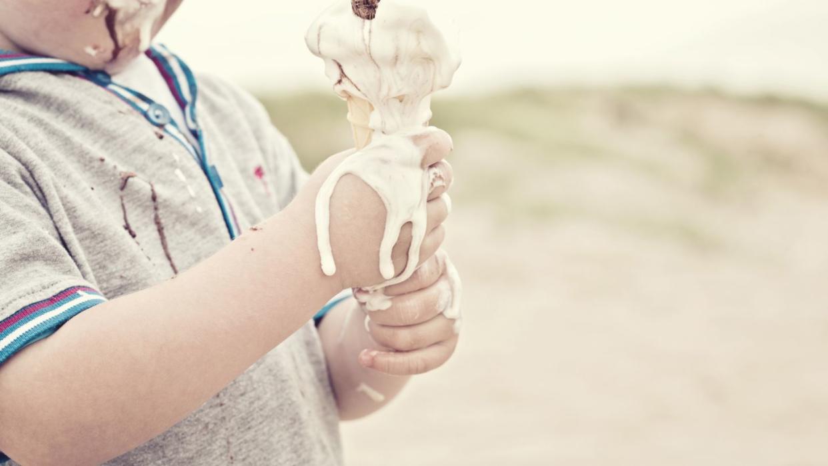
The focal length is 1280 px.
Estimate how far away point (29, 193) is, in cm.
67.2
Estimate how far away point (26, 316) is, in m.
0.633
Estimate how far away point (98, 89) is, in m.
0.743
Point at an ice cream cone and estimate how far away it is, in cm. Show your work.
Pixel: (360, 121)
Opposite edges: (357, 97), (363, 148)
Size in pixels = sqrt((363 - 357)**2 + (148 - 97)**2) = 51 px
Actual size ~ 2.8 cm
Depth = focal length * actual size / size in pixels = 1280 * 2.8 / 51 = 70.3 cm
